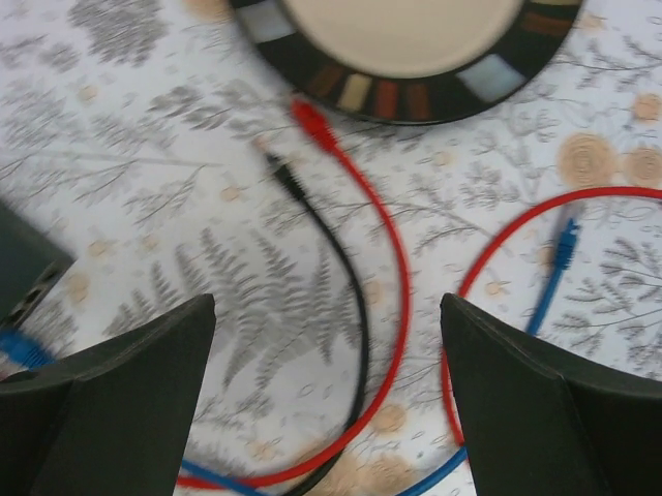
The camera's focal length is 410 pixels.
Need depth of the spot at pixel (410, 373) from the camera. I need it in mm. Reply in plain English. From the viewpoint of this photo, the spot at pixel (410, 373) is 258 millimeters away.
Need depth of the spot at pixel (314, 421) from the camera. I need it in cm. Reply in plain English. The camera sees the spot at pixel (314, 421) at a depth of 25.5 centimeters.
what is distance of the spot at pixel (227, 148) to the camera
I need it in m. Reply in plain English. The estimated depth of the spot at pixel (227, 148) from the camera is 0.252 meters.
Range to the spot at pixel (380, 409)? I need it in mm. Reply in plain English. The distance between the lens and the spot at pixel (380, 409) is 257 millimeters.
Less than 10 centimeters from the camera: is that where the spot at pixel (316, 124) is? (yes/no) No
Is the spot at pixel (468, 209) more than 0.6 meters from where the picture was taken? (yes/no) No
